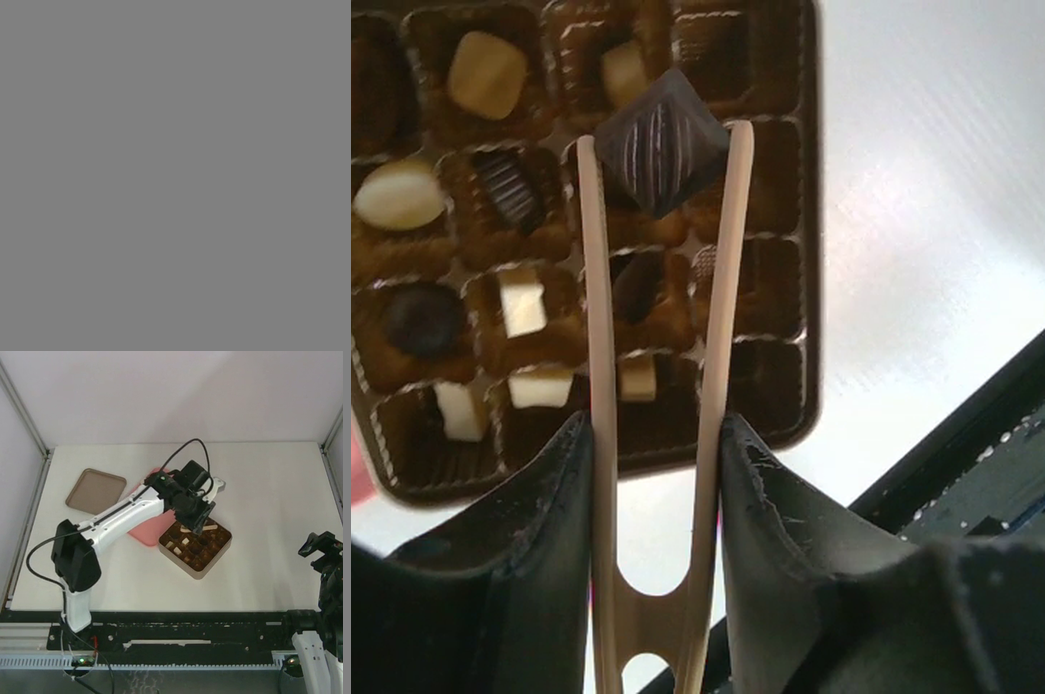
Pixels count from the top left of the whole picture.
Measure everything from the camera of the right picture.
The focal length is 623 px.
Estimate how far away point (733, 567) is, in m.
0.090
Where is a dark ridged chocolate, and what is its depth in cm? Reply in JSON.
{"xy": [659, 142], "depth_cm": 13.5}
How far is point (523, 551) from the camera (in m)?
0.070
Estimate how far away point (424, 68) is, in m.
0.201
